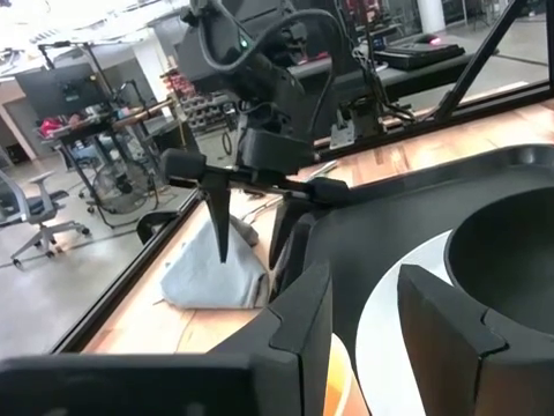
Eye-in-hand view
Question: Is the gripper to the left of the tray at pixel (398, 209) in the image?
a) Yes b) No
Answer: a

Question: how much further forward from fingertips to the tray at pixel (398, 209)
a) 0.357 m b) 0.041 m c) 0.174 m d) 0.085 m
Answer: a

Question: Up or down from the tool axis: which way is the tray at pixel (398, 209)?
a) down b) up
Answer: a

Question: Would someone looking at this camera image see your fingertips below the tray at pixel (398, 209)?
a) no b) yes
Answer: b

